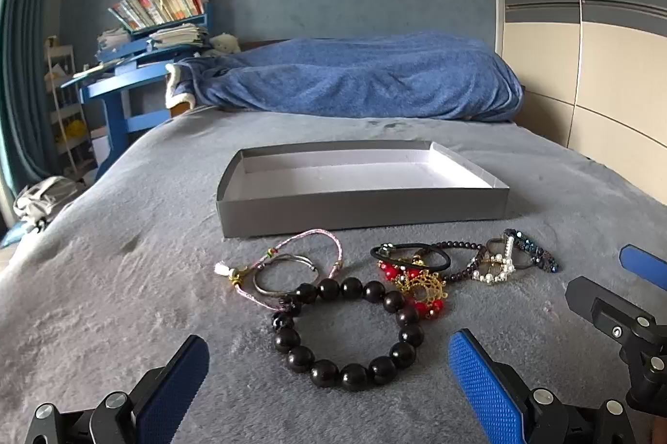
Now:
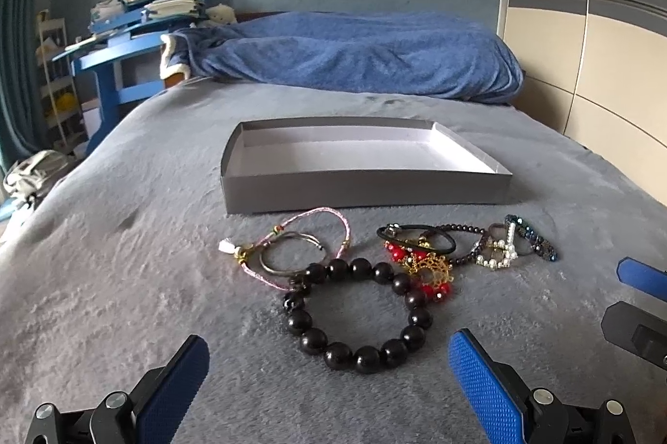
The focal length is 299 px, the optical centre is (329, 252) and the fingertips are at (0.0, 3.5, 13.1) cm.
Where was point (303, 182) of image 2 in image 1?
[301, 205]
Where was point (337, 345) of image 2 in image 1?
[323, 363]
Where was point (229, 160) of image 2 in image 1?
[227, 186]
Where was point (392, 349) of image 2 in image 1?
[380, 366]
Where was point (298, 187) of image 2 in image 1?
[295, 209]
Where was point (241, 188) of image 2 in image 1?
[238, 211]
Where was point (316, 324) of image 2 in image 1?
[304, 342]
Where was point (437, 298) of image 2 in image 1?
[429, 315]
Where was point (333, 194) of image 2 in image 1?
[330, 215]
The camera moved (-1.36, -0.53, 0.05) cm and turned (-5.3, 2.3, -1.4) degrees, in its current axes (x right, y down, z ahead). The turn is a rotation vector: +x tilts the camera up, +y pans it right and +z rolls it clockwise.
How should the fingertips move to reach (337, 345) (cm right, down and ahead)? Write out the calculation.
Same point in image 1: (323, 363)
Lens distortion: small
Without the rotation = (323, 363) rotated by (5.3, -2.3, 1.4) degrees = (309, 332)
Shift in x = 309 - 337 = -28 px
Pixels from centre = 309 - 329 = -20 px
Depth = (focal length × move right - pixels from centre × move ahead) / shift = (299 × (-1.36) - (-20) × 0.05) / (-28) = (-406.64 - (-1)) / (-28) = -405.64 / (-28) = 14.5 cm
Right of the camera ≈ 0.4 cm
Down from the camera ≈ 4.7 cm
Offset = (right, down, depth) - fingertips = (0.4, 4.7, 14.5) - (0.0, 3.5, 13.1) = (0.4, 1.2, 1.4) cm
Between the fingers? maybe
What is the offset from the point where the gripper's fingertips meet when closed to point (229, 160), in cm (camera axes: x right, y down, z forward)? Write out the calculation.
Same point in image 1: (227, 186)
Lens distortion: too large to triangulate
Depth ≈ 27.3 cm
Right of the camera ≈ -9.9 cm
Down from the camera ≈ -9.1 cm
Offset = (right, down, depth) - fingertips = (-9.9, -9.1, 27.3) - (0.0, 3.5, 13.1) = (-9.9, -12.6, 14.2) cm
Between the fingers? no
